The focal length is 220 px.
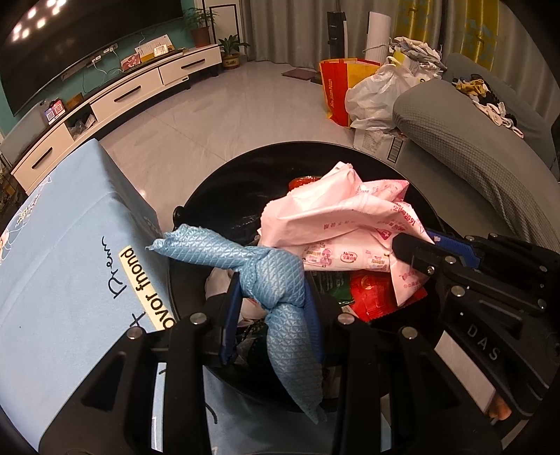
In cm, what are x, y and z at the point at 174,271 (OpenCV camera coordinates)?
(-6.5, 3.2, 13.2)

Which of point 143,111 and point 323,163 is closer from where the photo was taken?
point 323,163

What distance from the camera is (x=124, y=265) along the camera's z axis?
0.143 metres

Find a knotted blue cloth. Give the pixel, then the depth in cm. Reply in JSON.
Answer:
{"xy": [276, 276], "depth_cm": 10.4}

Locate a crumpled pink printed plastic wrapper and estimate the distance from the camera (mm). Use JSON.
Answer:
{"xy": [350, 224], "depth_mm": 127}

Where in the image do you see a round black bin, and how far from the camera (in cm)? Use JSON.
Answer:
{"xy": [224, 189], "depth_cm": 19.0}

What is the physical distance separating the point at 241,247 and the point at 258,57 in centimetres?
261.5

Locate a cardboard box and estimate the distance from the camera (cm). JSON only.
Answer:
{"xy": [378, 143], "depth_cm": 75.6}

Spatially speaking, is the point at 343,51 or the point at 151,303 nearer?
the point at 151,303

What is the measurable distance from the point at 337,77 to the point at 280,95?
537 mm

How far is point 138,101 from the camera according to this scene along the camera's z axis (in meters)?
1.246

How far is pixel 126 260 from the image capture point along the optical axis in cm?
14.6

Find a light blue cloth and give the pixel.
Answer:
(59, 252)

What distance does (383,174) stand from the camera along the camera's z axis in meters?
0.190

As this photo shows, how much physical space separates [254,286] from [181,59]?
196.5 cm

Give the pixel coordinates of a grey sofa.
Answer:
(482, 147)

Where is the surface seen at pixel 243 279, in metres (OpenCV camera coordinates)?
(-0.014, 0.028, 0.108)

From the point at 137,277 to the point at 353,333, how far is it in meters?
0.150

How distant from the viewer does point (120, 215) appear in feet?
0.582

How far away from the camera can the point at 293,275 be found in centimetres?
10.7

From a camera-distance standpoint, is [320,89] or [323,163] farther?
[320,89]

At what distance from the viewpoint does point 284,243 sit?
0.130 m

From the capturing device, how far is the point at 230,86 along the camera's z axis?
1428mm
